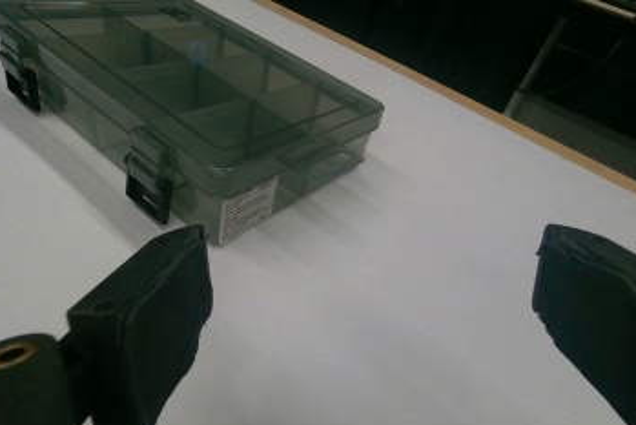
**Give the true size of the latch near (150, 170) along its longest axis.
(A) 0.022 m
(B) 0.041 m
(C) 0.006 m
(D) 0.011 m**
(B)

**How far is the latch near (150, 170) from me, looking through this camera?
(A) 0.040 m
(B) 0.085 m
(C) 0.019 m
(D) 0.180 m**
(D)

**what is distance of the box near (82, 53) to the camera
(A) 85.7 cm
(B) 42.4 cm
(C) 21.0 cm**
(C)

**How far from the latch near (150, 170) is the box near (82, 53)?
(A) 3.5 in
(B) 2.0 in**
(A)

